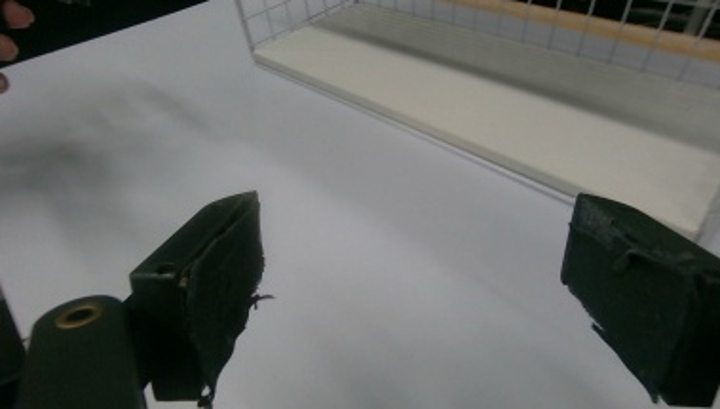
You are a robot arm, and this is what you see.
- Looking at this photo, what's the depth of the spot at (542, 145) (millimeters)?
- Around 266 mm.
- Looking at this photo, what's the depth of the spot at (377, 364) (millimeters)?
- Around 189 mm.
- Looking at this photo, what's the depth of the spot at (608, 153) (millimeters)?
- Around 254 mm.
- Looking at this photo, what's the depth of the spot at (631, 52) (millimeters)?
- Around 345 mm.
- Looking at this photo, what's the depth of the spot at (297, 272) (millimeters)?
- Around 231 mm.
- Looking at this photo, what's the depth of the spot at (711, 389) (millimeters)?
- Around 66 mm.
